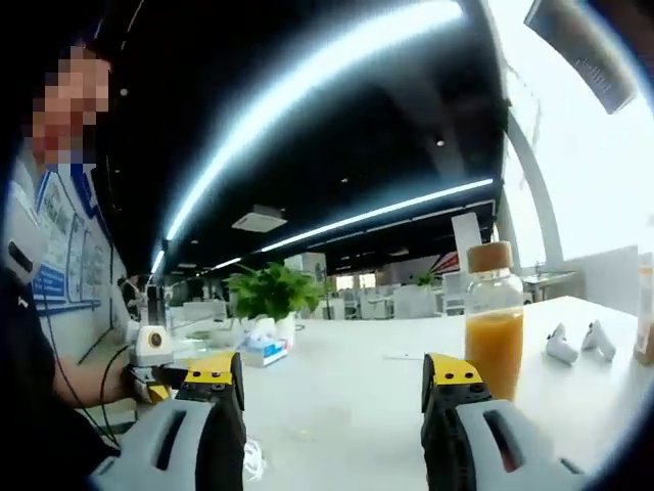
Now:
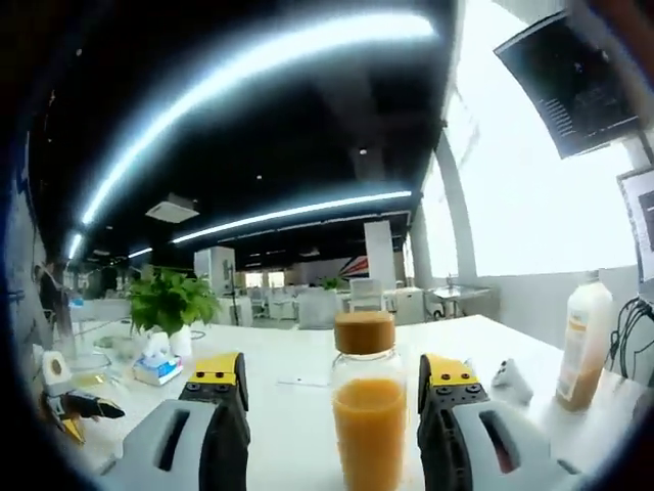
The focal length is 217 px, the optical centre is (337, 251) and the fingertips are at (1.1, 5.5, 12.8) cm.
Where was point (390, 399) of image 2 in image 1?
[509, 315]
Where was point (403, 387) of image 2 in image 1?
[519, 305]
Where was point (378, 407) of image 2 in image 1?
[499, 321]
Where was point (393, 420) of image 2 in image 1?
[512, 336]
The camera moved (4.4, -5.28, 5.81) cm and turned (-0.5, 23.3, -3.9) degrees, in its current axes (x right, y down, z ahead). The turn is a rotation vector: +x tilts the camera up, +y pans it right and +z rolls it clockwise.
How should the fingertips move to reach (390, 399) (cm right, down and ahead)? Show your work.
Match in image 1: (509, 315)
Lens distortion: too large to triangulate
Estimated depth ~ 13.6 cm
Right of the camera ~ 4.1 cm
Down from the camera ~ 11.5 cm
Offset = (right, down, depth) - fingertips = (4.1, 11.5, 13.6) - (1.1, 5.5, 12.8) = (3.0, 6.0, 0.8) cm
Between the fingers? no
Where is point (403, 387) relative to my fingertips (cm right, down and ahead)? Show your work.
Match in image 1: (519, 305)
Lens distortion: too large to triangulate
Estimated depth ~ 14.6 cm
Right of the camera ~ 5.4 cm
Down from the camera ~ 11.1 cm
Offset = (right, down, depth) - fingertips = (5.4, 11.1, 14.6) - (1.1, 5.5, 12.8) = (4.3, 5.6, 1.8) cm
Between the fingers? no
